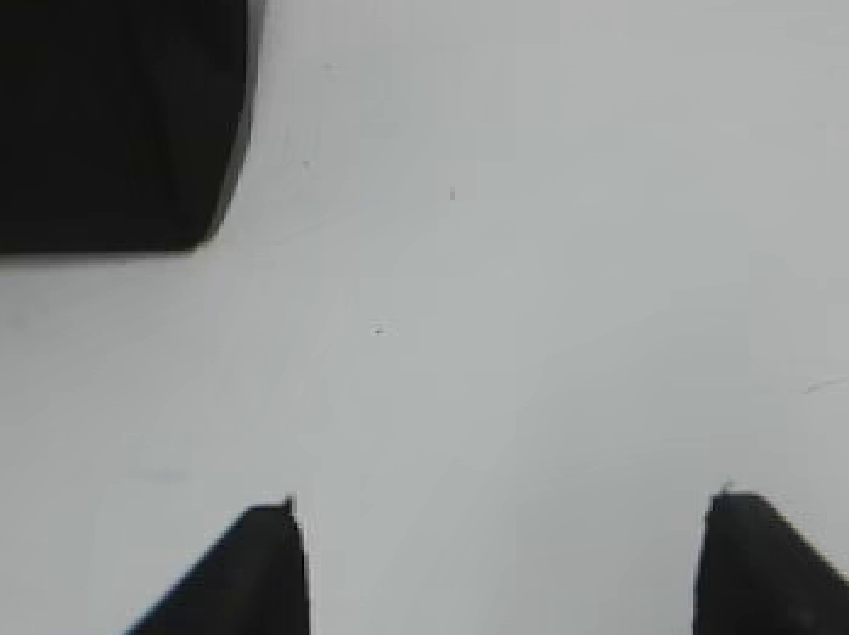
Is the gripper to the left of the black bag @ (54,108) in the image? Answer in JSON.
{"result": false}
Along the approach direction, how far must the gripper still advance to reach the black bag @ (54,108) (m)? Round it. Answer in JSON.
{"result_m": 0.27}
